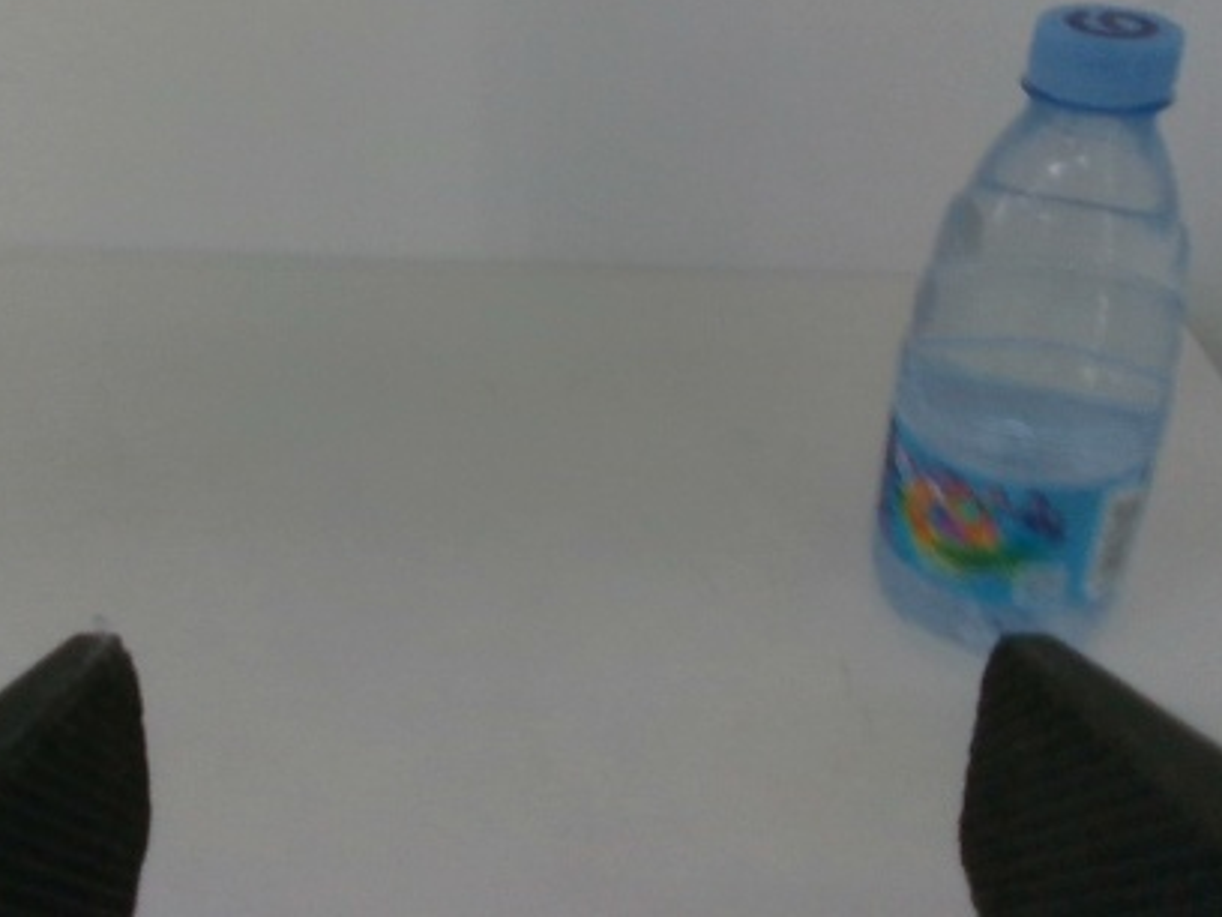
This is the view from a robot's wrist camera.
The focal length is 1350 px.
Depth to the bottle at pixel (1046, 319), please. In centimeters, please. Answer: 32.5cm
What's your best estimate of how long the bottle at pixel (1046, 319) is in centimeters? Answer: 16.7cm
